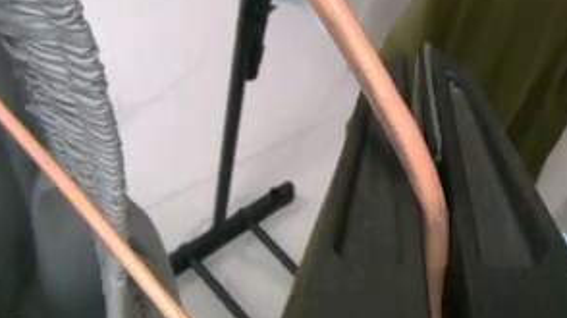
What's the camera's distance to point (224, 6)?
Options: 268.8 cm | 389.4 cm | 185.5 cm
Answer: 185.5 cm
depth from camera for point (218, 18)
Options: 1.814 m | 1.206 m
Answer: 1.814 m
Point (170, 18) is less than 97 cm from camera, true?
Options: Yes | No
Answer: No
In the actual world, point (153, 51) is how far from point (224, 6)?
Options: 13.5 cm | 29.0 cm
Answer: 29.0 cm
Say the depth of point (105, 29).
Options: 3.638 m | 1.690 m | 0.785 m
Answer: 1.690 m
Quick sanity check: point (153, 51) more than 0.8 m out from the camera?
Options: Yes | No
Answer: Yes
